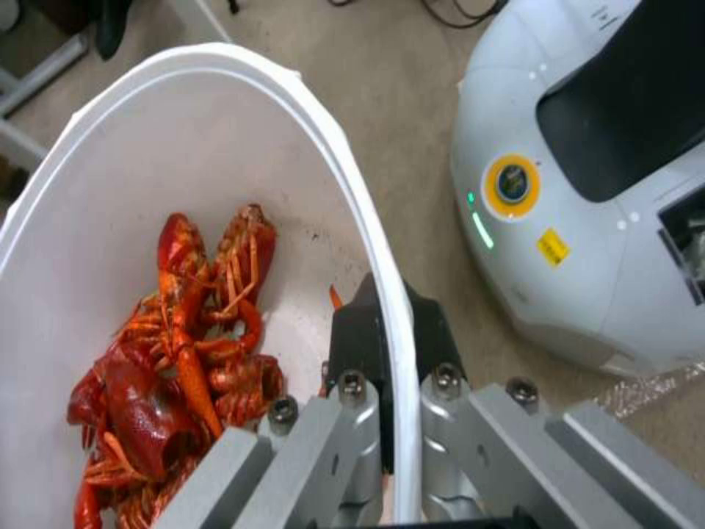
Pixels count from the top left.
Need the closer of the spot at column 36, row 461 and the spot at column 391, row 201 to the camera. The spot at column 36, row 461.
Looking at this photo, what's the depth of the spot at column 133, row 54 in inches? About 51.7 inches.
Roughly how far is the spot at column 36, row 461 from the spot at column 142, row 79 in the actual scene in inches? About 6.5 inches.
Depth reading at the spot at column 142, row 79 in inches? About 6.5 inches.
